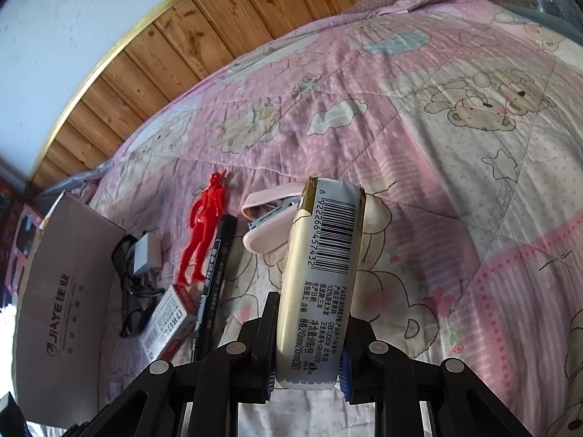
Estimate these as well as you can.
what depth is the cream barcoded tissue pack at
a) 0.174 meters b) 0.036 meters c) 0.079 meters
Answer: c)
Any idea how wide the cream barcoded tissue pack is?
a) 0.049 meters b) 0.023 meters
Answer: b)
